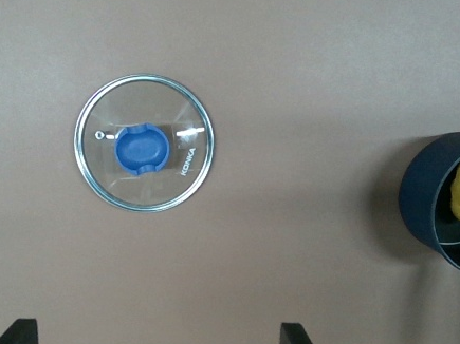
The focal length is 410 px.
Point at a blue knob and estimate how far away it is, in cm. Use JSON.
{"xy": [143, 145], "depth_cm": 46.2}
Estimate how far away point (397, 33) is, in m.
0.496
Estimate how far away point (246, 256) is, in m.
0.556
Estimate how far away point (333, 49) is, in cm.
49.9
